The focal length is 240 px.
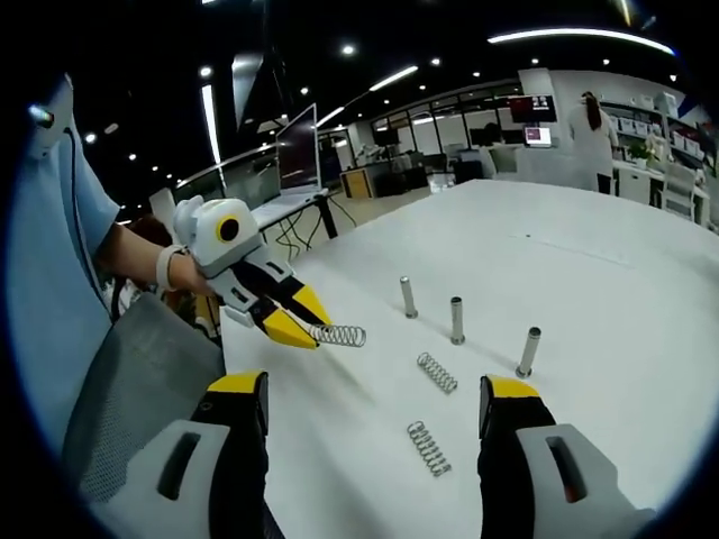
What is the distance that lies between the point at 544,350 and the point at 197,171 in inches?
254.36

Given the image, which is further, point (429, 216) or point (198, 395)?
point (429, 216)

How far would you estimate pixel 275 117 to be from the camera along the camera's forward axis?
13.151 feet

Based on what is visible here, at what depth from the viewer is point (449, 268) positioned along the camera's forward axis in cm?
38.9

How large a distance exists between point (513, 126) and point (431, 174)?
92.09 inches

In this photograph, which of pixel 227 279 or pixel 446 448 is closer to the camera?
pixel 446 448

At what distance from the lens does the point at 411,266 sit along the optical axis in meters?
0.433

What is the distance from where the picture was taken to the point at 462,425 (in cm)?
16.3

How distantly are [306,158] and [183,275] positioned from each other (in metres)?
0.484

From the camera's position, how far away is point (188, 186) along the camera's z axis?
4.273 meters

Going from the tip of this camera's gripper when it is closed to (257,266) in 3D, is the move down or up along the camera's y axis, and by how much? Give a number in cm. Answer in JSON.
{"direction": "up", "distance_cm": 7.0}

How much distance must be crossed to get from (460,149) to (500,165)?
9.365ft

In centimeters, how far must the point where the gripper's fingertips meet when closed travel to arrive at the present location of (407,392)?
10.6

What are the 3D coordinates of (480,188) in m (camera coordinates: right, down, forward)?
(0.460, -0.361, 0.869)

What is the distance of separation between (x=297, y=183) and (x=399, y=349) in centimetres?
59.9

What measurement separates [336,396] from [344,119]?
6.279 meters

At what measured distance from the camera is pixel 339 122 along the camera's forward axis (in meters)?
5.051

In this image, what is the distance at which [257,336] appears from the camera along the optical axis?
1.164ft

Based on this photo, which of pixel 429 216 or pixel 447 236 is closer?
pixel 447 236

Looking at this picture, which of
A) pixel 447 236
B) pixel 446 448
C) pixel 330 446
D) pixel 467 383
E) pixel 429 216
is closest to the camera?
pixel 446 448

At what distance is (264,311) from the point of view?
0.192m

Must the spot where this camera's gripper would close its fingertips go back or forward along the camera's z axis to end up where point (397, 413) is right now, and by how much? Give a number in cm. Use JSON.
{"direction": "forward", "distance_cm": 6.7}

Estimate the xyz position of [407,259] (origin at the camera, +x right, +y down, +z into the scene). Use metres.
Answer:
(0.073, -0.029, 0.459)

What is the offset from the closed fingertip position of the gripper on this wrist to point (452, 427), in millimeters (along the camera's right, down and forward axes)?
(66, 68, 39)

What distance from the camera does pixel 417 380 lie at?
0.724 ft

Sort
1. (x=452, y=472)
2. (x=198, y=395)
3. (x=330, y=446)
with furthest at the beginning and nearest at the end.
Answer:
(x=198, y=395) > (x=330, y=446) > (x=452, y=472)

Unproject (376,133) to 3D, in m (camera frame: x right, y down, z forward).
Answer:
(0.160, -3.086, 4.533)
